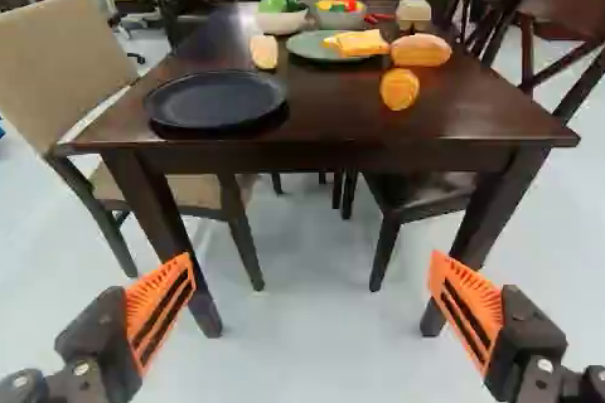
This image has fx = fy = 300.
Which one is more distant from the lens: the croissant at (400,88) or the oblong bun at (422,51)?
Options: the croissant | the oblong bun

the oblong bun

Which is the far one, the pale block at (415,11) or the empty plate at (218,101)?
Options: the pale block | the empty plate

the pale block

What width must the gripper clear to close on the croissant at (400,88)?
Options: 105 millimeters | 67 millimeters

67 millimeters

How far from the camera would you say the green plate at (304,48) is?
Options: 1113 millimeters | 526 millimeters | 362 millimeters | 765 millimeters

765 millimeters

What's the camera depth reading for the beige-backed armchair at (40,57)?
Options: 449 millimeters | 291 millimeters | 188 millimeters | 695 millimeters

695 millimeters

